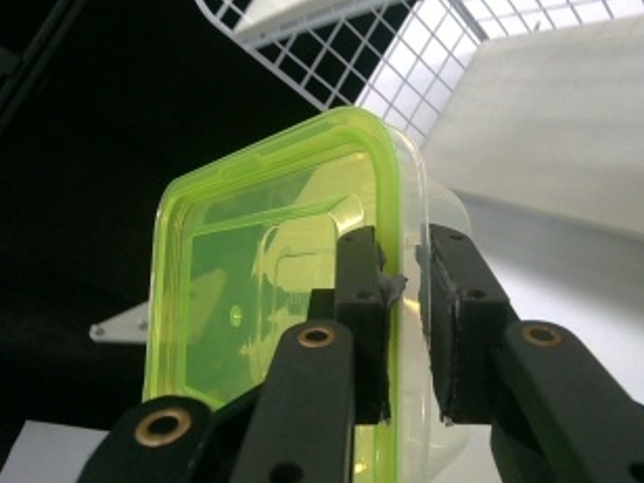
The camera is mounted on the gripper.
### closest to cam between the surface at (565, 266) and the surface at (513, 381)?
the surface at (513, 381)

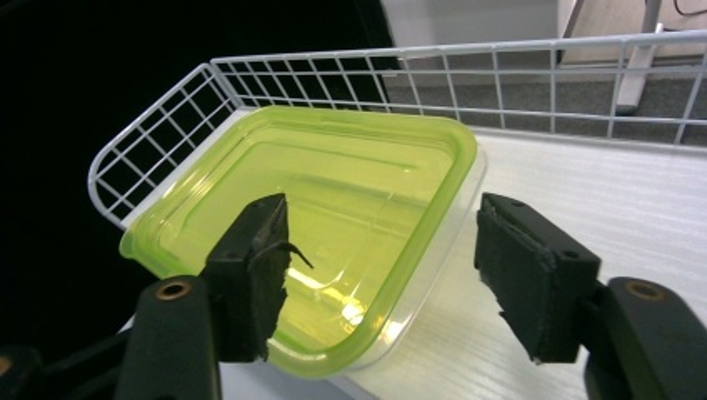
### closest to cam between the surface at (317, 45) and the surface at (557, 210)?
the surface at (557, 210)

